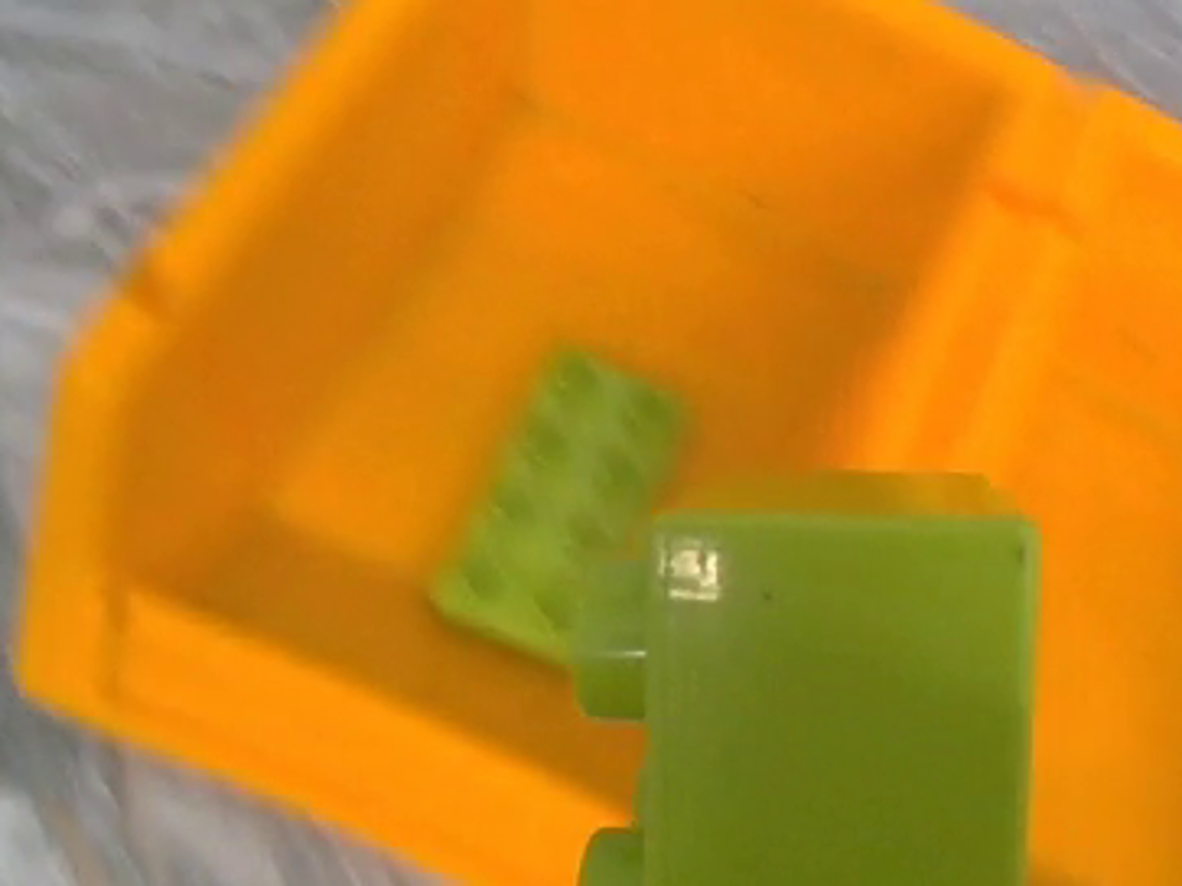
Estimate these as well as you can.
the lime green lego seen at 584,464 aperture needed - 0.029 metres.
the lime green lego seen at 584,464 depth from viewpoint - 0.264 metres.
